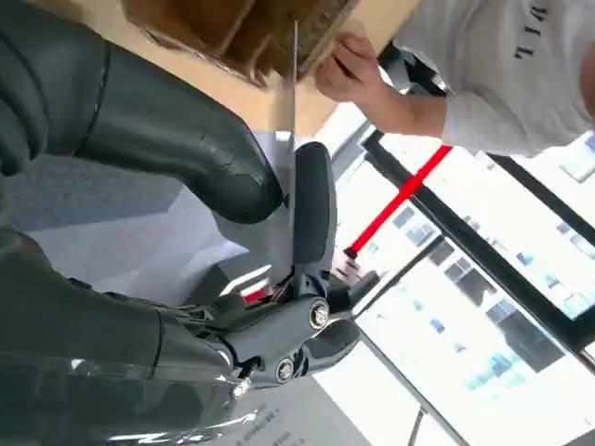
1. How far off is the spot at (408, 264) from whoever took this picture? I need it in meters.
Estimated at 3.824 meters.
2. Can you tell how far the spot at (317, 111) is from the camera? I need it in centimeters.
Estimated at 69.6 centimeters.
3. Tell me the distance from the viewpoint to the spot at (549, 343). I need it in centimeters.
About 332.9 centimeters.
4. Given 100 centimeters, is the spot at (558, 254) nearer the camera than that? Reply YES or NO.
NO
